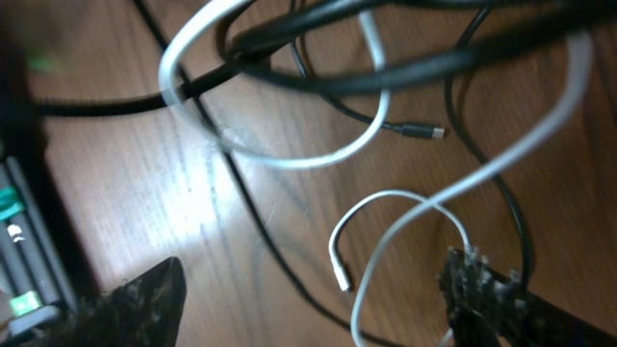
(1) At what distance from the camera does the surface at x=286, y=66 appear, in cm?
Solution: I'd say 23.5 cm.
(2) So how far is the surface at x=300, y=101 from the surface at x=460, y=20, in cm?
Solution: Roughly 12.4 cm.
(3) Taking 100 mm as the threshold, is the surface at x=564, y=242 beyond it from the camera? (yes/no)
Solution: yes
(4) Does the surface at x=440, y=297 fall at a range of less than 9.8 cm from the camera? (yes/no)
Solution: no
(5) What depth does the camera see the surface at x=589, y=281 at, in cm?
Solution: Roughly 21.1 cm.
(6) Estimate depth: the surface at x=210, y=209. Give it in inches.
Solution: 9.9 in or so.
